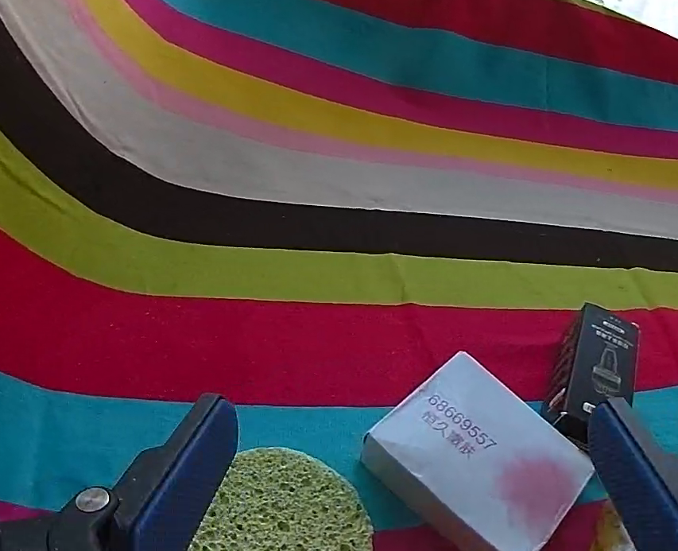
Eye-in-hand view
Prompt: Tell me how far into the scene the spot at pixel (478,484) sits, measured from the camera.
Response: I'd estimate 0.181 meters.

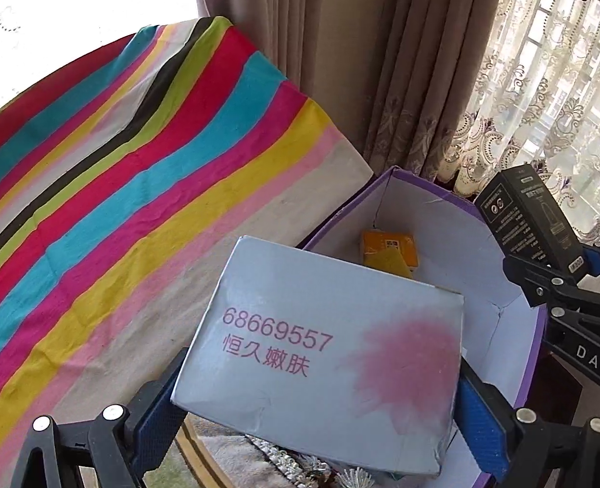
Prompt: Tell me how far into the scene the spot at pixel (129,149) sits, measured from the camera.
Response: I'd estimate 0.380 meters.

